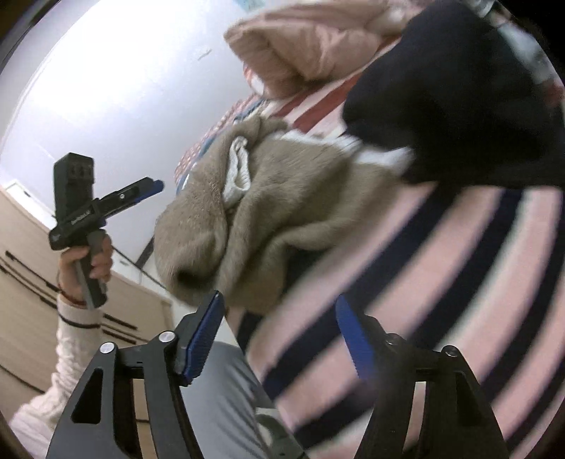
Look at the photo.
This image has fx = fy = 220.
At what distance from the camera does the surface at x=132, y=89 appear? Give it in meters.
Estimated at 1.339m.
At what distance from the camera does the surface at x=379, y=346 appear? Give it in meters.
Estimated at 0.068m.
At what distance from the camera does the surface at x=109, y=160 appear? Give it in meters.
Estimated at 1.552m.
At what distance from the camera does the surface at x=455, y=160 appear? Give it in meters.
Estimated at 0.146m.
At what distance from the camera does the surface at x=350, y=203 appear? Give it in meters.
Estimated at 0.205m.
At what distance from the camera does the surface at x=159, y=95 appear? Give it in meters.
Estimated at 1.517m.
